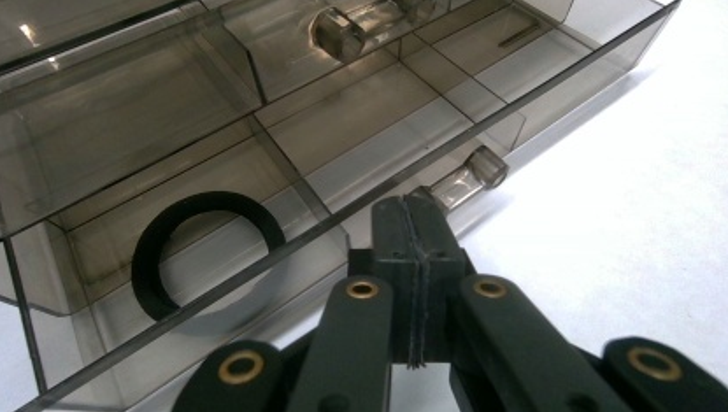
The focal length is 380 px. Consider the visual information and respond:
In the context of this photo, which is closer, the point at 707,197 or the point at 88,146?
the point at 88,146

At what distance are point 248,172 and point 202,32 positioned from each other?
61mm

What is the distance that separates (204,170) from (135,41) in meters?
0.068

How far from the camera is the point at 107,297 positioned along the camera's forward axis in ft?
0.389

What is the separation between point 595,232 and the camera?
0.127 meters

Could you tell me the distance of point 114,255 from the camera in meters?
0.124

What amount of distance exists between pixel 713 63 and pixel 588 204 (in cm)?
10.4

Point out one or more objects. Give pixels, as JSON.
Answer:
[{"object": "lowest drawer", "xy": [279, 234]}, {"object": "black ring", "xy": [204, 251]}]

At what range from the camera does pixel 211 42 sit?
87 mm

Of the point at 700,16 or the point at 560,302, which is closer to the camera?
the point at 560,302

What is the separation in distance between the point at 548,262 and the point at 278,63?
4.00 inches

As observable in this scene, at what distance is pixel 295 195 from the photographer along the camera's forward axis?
13.6 cm

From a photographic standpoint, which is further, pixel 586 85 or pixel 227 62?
pixel 586 85

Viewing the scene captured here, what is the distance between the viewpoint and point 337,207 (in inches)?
5.25

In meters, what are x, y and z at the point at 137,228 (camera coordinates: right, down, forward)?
(-0.077, 0.008, 0.128)

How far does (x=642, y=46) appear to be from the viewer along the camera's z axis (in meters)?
0.153

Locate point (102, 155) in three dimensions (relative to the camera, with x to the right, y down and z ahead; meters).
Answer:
(-0.062, -0.012, 0.089)

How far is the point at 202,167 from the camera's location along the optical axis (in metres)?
0.141
